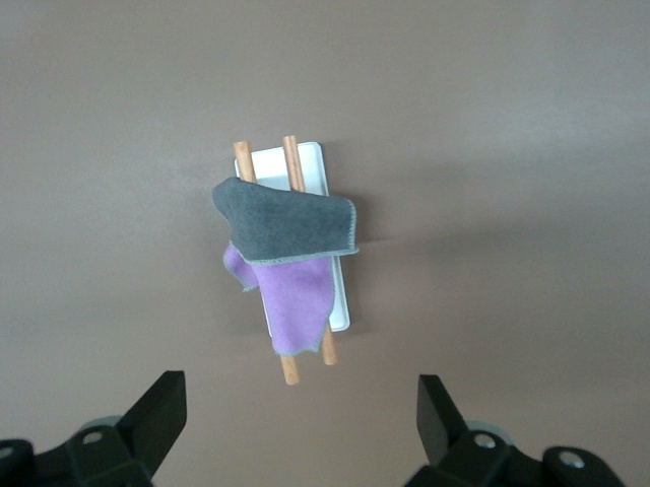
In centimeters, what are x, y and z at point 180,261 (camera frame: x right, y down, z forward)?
(-19.2, 1.7, 51.0)

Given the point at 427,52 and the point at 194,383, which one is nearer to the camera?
the point at 427,52

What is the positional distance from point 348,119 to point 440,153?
11.9 cm

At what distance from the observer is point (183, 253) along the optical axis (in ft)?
1.666

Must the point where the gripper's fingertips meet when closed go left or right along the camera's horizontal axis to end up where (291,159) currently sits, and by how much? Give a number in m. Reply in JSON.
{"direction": "left", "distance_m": 0.025}

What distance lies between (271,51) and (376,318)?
1.165ft

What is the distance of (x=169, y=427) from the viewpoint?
137 millimetres

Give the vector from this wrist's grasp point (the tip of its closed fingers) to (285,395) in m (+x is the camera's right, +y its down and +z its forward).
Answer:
(-0.048, 0.140, 0.374)

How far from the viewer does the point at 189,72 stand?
471 millimetres

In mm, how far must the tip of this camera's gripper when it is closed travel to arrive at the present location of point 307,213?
235

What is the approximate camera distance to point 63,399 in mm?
545

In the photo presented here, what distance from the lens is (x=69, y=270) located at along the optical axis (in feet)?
1.685

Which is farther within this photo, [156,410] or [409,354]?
[409,354]

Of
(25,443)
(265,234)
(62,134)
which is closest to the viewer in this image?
(25,443)

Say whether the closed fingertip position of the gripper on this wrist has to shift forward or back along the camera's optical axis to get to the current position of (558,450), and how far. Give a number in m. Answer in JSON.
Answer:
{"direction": "back", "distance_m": 0.063}

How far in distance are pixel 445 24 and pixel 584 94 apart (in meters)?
0.186

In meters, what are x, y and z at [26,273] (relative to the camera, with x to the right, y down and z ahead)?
(-0.398, 0.034, 0.515)

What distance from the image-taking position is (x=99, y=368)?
0.536 m

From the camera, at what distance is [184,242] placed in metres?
0.505

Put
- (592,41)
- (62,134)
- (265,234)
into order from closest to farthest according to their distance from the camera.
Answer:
1. (265,234)
2. (592,41)
3. (62,134)

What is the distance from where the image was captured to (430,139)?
47.8cm

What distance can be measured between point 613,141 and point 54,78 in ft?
2.244

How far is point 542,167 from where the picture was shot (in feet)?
1.576

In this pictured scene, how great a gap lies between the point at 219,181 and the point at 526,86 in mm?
388

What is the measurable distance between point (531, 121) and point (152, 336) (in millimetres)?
556

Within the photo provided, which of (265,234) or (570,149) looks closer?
(265,234)

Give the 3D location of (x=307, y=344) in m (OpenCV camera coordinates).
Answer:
(-0.022, 0.100, 0.406)
